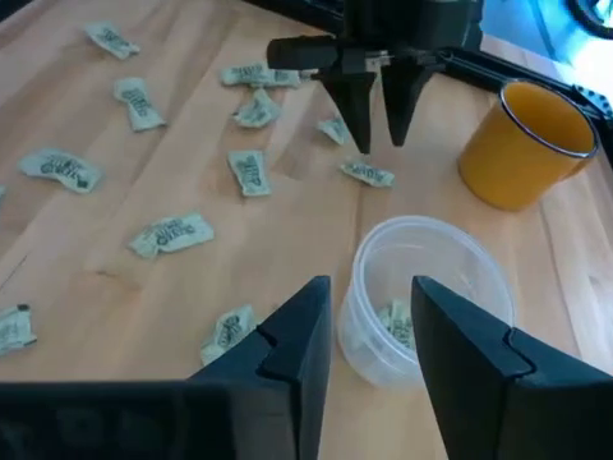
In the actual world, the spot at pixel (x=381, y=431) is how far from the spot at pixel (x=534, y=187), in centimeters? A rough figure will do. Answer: 28 centimeters.
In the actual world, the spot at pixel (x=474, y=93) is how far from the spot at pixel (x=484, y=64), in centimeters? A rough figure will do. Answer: 6 centimeters.
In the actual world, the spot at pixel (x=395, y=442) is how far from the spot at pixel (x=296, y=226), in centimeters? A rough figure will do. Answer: 18 centimeters.
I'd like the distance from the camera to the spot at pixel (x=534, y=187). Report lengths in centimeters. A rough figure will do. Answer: 40 centimeters.
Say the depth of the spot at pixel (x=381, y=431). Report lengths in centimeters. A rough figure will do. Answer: 27 centimeters.
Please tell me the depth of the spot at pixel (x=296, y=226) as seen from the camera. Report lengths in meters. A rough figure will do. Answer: 0.35 meters.
